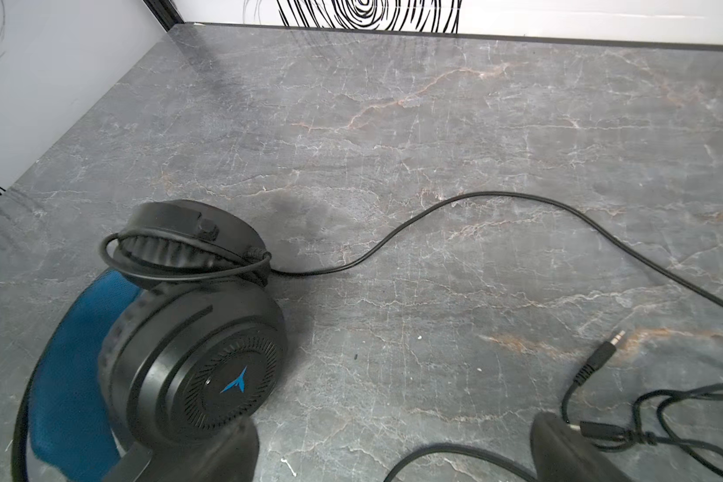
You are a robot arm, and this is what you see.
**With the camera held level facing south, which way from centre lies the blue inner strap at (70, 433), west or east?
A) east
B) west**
A)

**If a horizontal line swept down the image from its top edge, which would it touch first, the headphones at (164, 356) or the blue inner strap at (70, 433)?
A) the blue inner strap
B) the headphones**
B)

